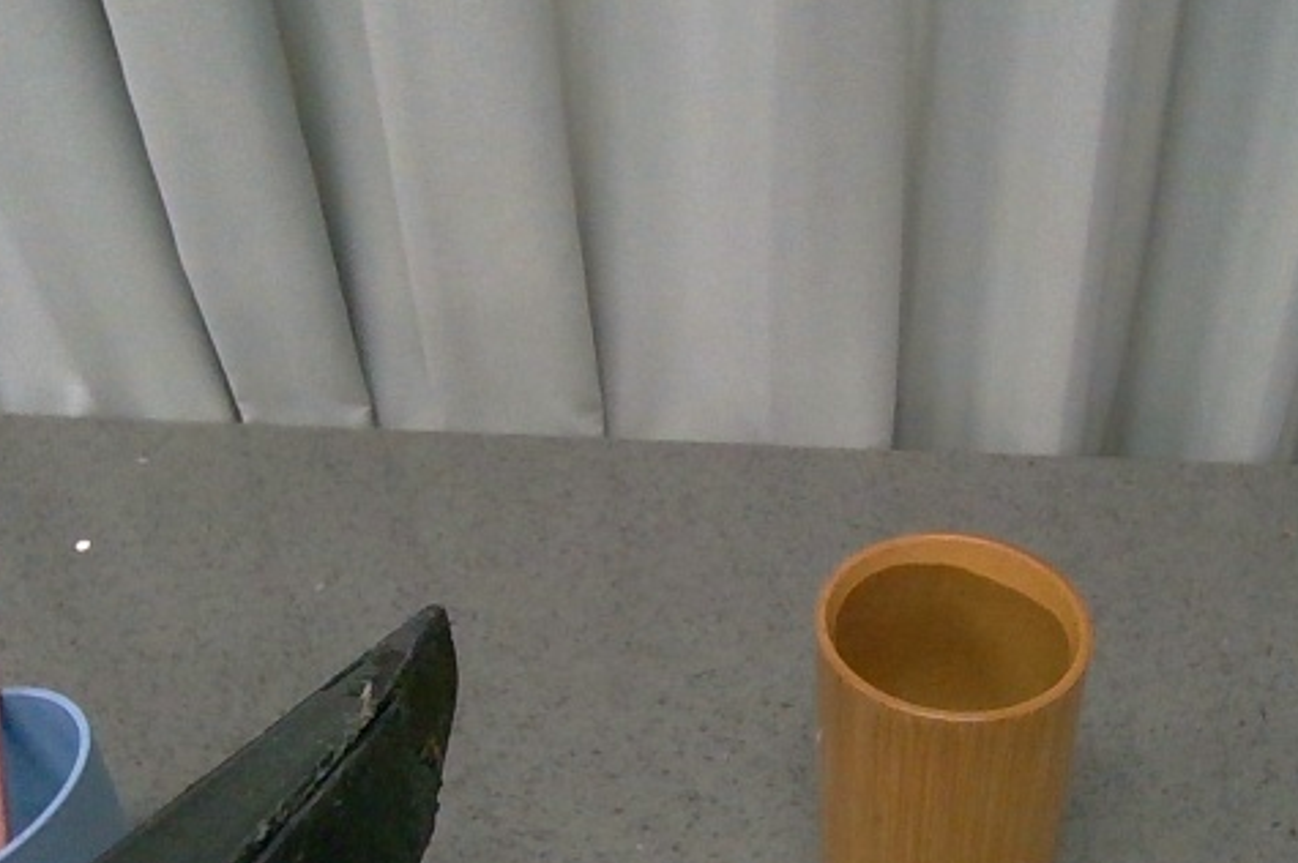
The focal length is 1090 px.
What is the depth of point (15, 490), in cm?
60.0
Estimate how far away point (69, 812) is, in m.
0.30
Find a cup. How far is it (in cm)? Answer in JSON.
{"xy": [957, 645], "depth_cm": 37.7}
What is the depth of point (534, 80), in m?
0.54
